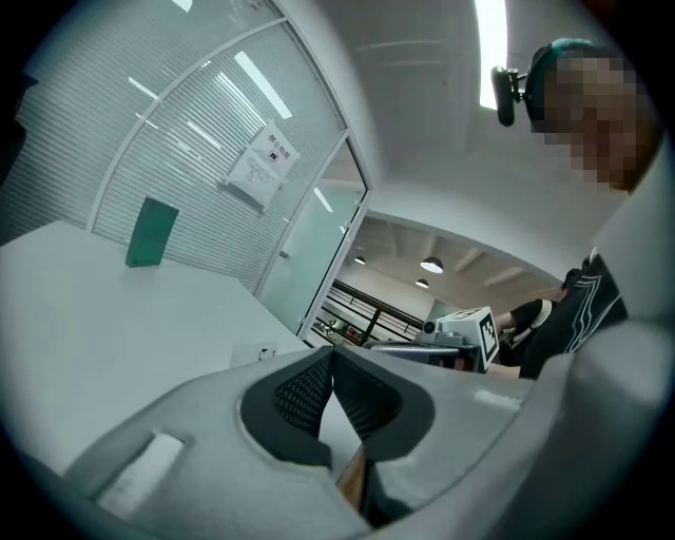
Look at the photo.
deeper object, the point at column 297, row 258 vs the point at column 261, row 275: the point at column 297, row 258
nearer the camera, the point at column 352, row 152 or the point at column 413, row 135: the point at column 352, row 152
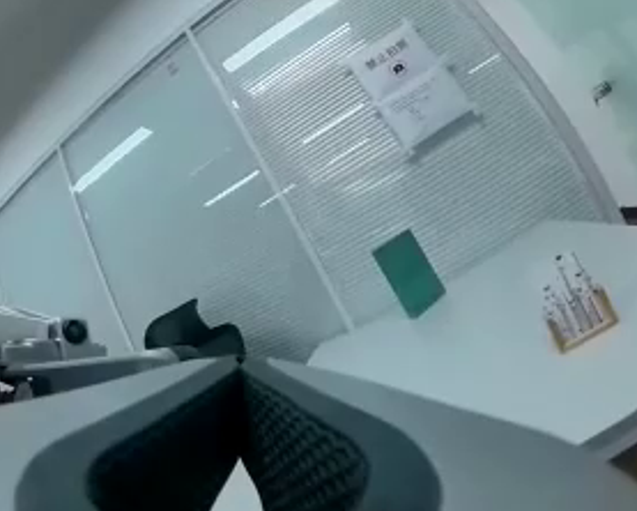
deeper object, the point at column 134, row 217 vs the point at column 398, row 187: the point at column 134, row 217
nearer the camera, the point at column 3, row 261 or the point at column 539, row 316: the point at column 539, row 316
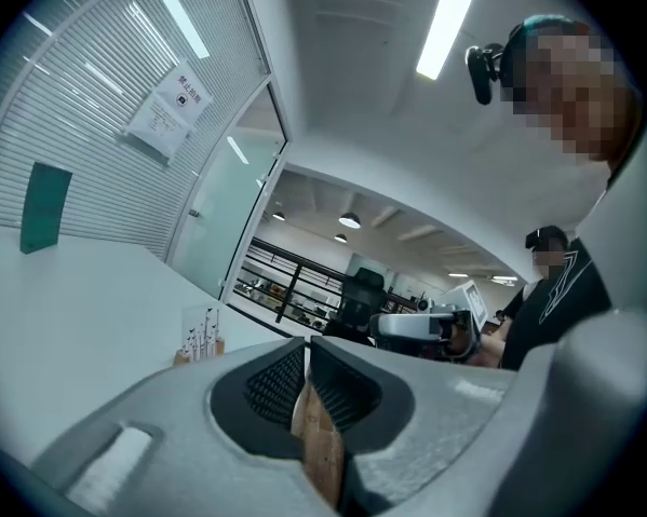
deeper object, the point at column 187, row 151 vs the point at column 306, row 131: the point at column 306, row 131
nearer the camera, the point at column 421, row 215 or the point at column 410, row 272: the point at column 421, row 215
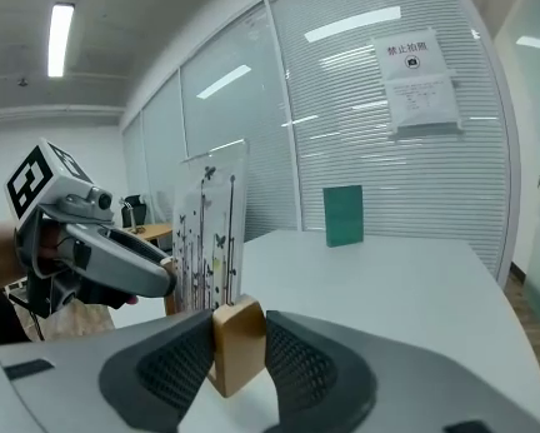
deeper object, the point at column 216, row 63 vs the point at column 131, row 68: the point at column 131, row 68
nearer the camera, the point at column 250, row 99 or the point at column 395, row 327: the point at column 395, row 327
